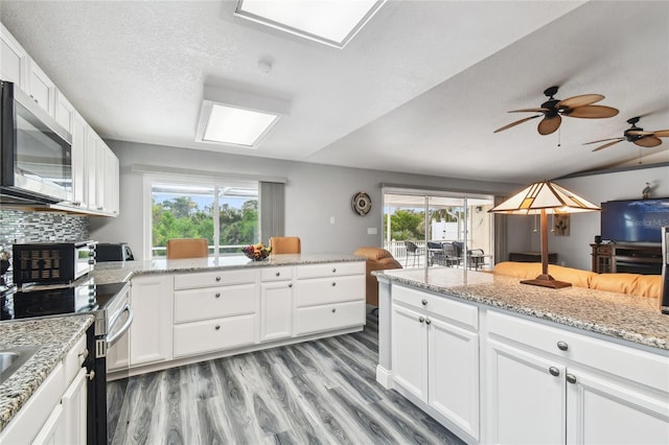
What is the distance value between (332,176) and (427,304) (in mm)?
3831

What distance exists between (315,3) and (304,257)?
2492mm

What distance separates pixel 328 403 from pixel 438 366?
81 centimetres

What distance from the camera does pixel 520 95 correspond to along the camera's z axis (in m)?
3.46

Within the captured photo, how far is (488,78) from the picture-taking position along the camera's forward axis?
123 inches

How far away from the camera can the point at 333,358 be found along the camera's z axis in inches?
110

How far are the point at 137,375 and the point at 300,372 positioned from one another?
1310 millimetres

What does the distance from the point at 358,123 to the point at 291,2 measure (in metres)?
1.93

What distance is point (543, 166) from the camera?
21.1 ft

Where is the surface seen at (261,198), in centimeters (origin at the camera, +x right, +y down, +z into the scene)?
(-112, -36, 476)

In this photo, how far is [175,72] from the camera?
2.23 m

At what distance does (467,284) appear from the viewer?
71.4 inches

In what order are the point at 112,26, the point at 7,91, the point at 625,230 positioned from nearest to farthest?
the point at 7,91, the point at 112,26, the point at 625,230

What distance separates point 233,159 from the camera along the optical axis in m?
4.60

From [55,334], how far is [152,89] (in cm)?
210

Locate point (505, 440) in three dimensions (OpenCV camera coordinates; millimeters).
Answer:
(787, 1003, 1426)

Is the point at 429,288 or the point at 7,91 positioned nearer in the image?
the point at 7,91

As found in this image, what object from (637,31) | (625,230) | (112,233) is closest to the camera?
(637,31)

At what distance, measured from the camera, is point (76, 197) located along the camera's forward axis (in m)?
2.29

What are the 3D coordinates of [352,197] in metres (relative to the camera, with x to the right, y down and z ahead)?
(0.33, -0.44, 5.59)

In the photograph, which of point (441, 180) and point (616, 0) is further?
point (441, 180)

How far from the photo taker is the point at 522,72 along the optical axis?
3010 millimetres
